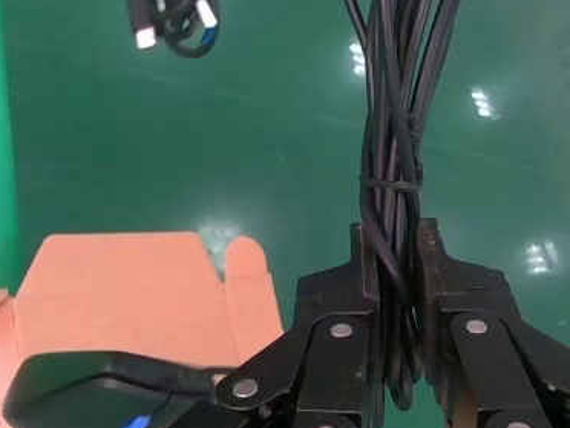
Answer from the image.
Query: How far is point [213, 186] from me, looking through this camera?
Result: 27.8 inches.
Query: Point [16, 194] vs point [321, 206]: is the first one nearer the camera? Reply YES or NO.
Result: YES.
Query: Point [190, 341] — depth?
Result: 21.5 inches.
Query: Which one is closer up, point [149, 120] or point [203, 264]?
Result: Point [203, 264].
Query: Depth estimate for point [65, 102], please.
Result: 25.3 inches.
